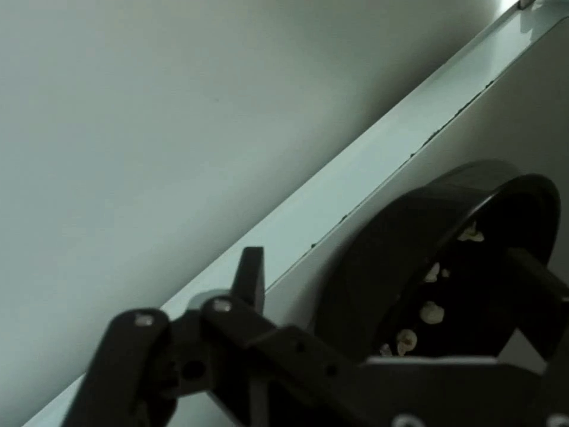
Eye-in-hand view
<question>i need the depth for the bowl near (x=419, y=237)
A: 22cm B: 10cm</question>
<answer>A: 22cm</answer>
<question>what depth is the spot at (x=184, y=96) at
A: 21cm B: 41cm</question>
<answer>A: 21cm</answer>
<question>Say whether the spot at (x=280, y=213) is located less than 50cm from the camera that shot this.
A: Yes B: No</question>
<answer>A: Yes</answer>
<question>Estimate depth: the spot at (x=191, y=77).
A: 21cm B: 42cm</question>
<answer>A: 21cm</answer>
